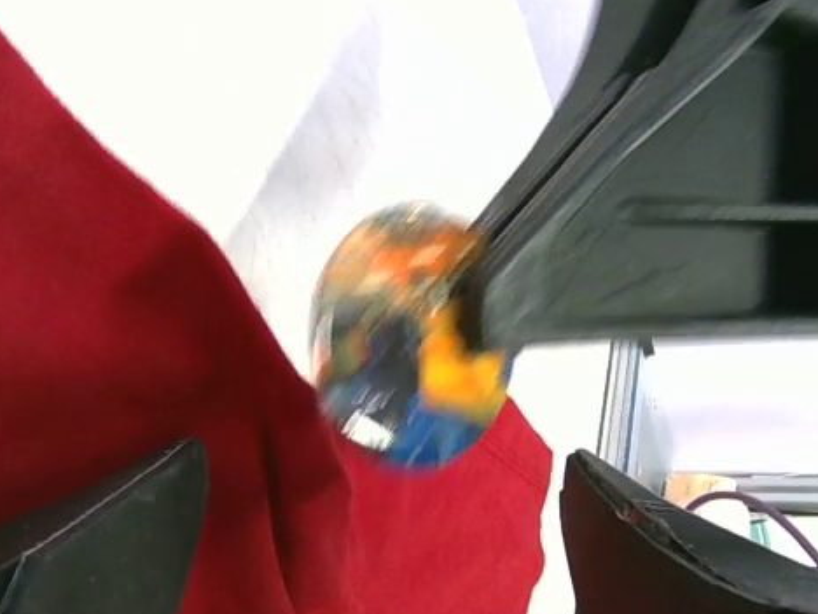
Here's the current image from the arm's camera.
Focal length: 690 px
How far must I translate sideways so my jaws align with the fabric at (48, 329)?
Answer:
5.9cm left to line up with the fabric at (48, 329).
